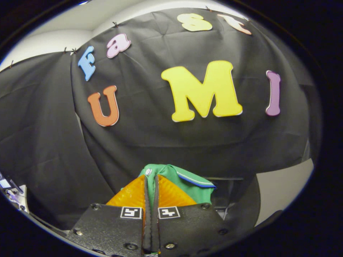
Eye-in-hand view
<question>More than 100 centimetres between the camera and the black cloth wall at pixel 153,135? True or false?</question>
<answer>false</answer>
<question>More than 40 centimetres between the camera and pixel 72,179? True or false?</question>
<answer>true</answer>
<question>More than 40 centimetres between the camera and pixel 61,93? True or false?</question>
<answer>true</answer>
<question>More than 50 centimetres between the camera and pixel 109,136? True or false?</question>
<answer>true</answer>
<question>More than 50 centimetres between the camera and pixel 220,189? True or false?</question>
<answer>true</answer>
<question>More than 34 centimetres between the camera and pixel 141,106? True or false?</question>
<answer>true</answer>
